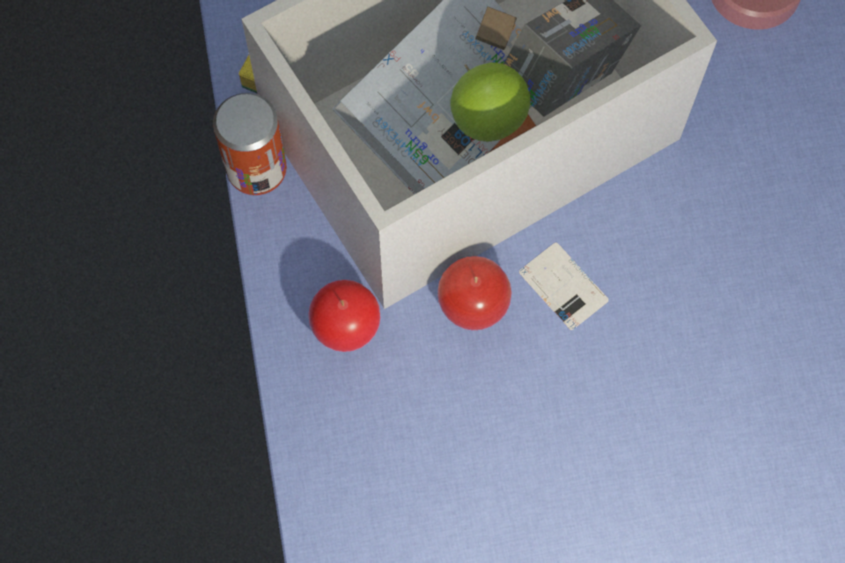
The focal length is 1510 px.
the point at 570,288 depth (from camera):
1.61 m
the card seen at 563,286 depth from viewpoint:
1.61 m
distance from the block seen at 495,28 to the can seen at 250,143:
0.27 m
